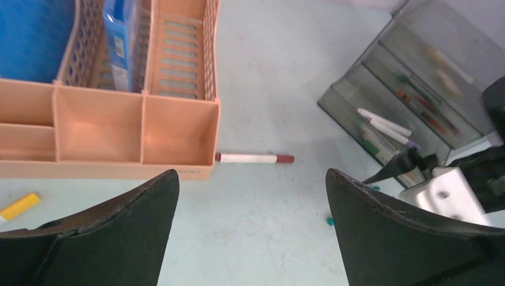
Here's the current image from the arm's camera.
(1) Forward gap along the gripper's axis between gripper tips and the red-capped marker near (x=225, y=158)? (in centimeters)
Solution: Approx. 13.3 centimeters.
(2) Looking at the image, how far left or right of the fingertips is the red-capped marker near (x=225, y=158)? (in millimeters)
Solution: Close to 38 millimeters to the left.
